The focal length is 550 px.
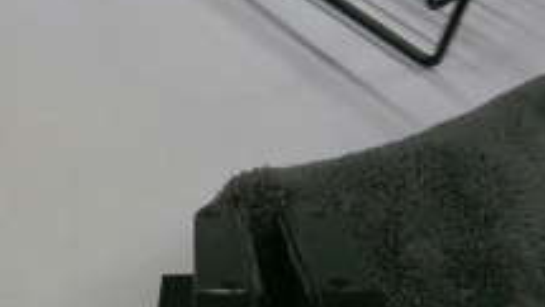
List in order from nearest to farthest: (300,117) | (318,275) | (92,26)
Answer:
(318,275) < (300,117) < (92,26)

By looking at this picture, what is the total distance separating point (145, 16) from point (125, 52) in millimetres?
23

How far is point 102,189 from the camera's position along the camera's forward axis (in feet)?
0.568

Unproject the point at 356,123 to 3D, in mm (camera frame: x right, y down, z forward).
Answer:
(29, -10, 201)

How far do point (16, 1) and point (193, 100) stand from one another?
0.096 metres

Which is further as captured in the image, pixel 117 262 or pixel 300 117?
pixel 300 117

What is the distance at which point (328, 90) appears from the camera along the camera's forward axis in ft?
0.690

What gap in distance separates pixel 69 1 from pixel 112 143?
8.3 centimetres

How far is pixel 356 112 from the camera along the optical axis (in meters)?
0.204

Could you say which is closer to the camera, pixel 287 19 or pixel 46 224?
pixel 46 224

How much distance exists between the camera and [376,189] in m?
0.118

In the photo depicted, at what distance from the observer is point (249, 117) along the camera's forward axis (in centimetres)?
19.8

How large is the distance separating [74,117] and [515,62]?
0.555ft

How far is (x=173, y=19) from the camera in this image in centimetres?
22.9

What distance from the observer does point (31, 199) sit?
0.551 ft

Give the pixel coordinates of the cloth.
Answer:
(538, 219)

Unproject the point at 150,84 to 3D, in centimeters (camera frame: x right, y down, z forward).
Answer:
(-4.6, -2.5, 20.4)

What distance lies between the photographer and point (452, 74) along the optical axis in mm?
221
